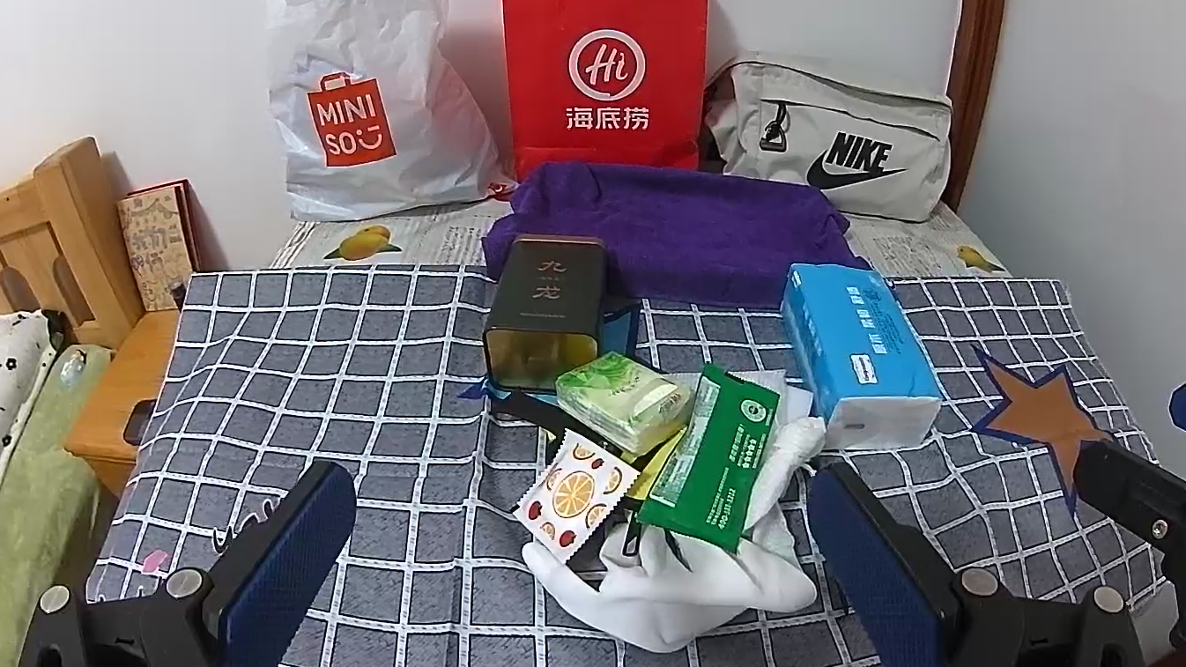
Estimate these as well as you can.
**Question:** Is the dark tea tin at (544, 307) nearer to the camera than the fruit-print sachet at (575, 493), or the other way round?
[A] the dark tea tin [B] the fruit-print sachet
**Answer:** B

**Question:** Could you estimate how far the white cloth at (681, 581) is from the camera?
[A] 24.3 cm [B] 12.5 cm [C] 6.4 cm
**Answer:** A

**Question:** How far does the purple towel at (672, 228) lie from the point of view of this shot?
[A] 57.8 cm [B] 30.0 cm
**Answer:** A

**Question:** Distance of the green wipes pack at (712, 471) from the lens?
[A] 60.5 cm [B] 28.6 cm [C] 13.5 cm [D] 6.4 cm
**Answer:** B

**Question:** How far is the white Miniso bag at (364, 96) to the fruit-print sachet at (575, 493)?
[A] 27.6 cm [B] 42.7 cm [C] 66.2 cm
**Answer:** B

